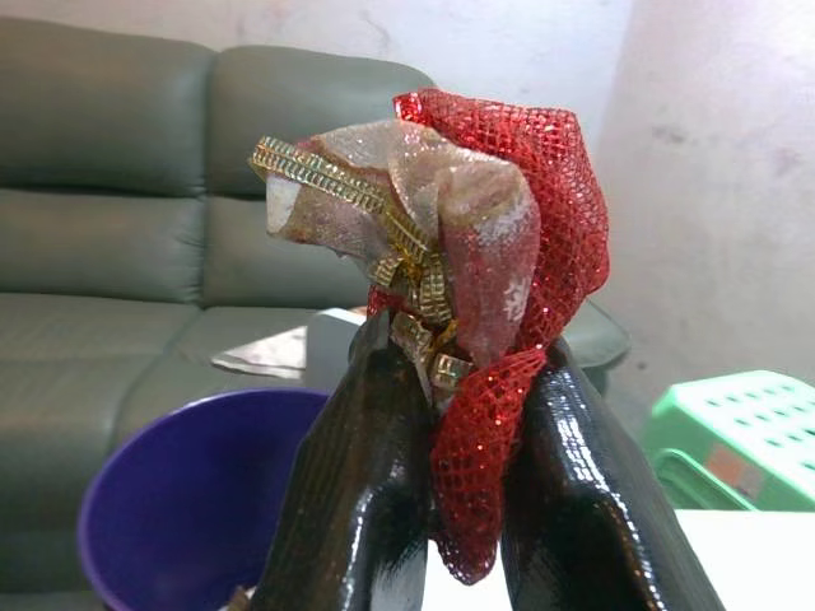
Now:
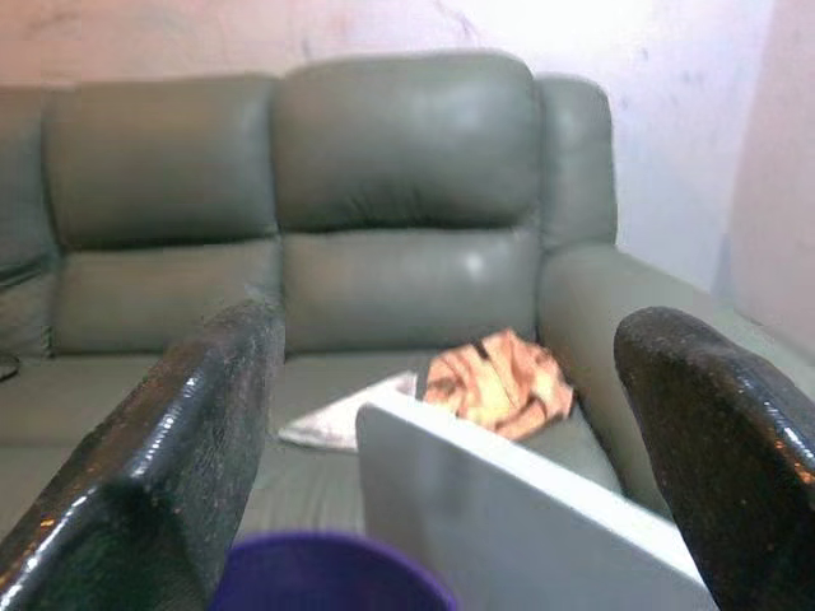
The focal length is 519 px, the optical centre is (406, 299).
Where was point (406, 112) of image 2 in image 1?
[334, 105]
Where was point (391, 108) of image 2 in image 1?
[321, 99]
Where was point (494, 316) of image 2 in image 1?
hidden
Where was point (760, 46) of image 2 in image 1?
[600, 101]
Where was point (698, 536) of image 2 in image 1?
on the gripper
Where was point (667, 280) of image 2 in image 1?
hidden
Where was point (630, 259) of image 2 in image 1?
hidden
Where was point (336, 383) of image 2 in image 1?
[258, 328]
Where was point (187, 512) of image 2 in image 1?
on the gripper
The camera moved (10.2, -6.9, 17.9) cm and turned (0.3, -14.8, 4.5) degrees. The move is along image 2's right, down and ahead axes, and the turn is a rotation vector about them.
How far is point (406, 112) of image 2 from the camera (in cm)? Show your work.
Match in image 1: (334, 105)
Lens distortion: small
With the camera's turn undone = (334, 105) rotated by (-0.3, 14.8, -4.5) degrees = (454, 110)
Parallax in x = 454 − 406 = 48 px
Pixels from centre = 454 − 406 = 48 px
Depth = (focal length × move right − pixels from centre × move ahead) / parallax = (519 × 10.2 − 48 × 17.9) / 48 = (5293.8 − 859.2) / 48 = 4434.6 / 48 = 92.4 cm
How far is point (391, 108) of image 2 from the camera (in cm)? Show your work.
Match in image 1: (321, 99)
Lens distortion: small
With the camera's turn undone = (321, 99) rotated by (-0.3, 14.8, -4.5) degrees = (441, 107)
Parallax in x = 441 − 391 = 50 px
Pixels from centre = 441 − 406 = 35 px
Depth = (focal length × move right − pixels from centre × move ahead) / parallax = (519 × 10.2 − 35 × 17.9) / 50 = (5293.8 − 626.5) / 50 = 4667.3 / 50 = 93.3 cm
